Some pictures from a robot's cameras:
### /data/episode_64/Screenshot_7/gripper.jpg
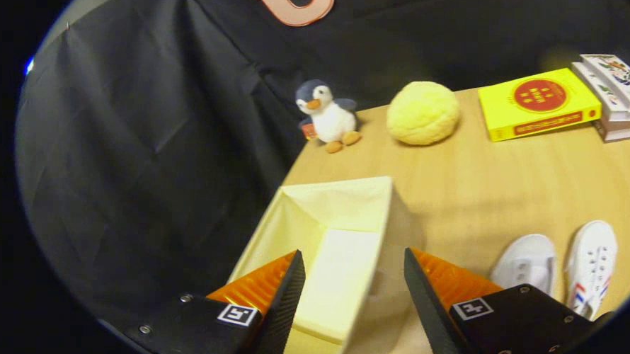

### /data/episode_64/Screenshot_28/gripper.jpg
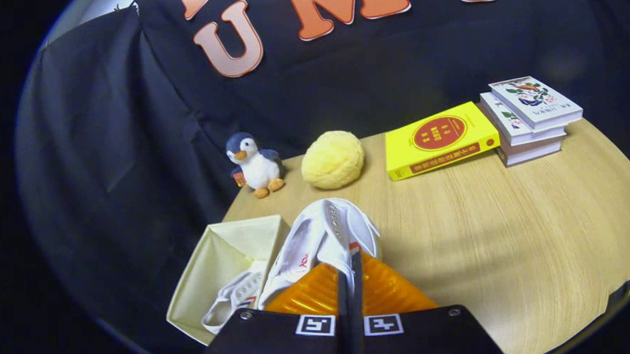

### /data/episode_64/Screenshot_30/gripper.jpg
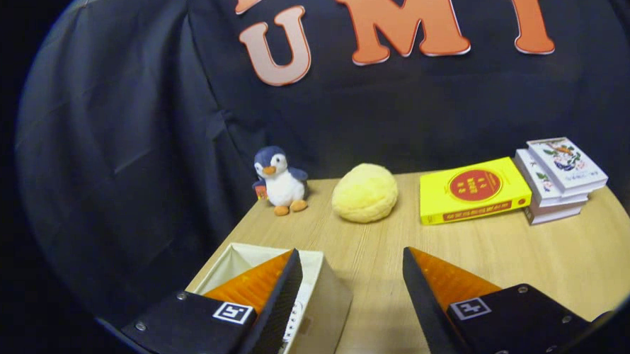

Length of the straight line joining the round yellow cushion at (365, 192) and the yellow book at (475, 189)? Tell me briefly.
Approximately 25.8 centimetres.

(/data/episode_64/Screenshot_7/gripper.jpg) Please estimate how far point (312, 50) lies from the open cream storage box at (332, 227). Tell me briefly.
I get 69.4 centimetres.

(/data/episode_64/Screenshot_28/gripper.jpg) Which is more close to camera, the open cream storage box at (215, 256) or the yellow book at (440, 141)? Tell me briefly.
The open cream storage box is nearer.

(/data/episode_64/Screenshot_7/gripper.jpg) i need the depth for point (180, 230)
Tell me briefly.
Its depth is about 77.6 centimetres.

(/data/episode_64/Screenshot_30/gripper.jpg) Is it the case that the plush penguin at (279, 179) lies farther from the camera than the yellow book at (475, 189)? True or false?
True

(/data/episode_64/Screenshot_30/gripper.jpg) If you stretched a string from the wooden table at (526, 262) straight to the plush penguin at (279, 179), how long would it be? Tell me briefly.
Estimated: 66.1 centimetres.

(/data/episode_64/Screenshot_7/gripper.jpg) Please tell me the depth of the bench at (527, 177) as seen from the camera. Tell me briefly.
It's about 27.1 centimetres away.

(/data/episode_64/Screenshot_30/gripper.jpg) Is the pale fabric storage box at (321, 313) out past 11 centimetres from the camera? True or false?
True

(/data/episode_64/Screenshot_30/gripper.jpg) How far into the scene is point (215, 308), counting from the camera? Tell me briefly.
7.4 centimetres from the camera.

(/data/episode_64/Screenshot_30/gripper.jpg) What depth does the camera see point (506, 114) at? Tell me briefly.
Depth: 48.9 centimetres.

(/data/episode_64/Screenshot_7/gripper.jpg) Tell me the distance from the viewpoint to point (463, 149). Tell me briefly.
39.7 centimetres.

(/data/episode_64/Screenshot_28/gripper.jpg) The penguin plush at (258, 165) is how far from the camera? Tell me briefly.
It's about 68.8 centimetres away.

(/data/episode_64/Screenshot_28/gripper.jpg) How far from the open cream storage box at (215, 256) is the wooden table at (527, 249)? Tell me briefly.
roughly 53.8 centimetres

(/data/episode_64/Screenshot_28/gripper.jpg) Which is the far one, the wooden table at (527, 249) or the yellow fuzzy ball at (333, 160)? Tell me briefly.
The yellow fuzzy ball is the farther one.

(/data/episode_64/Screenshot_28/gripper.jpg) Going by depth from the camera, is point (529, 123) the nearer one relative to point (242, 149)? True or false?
True

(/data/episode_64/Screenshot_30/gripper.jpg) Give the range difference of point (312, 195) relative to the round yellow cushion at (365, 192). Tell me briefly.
Looks like 23.1 centimetres.

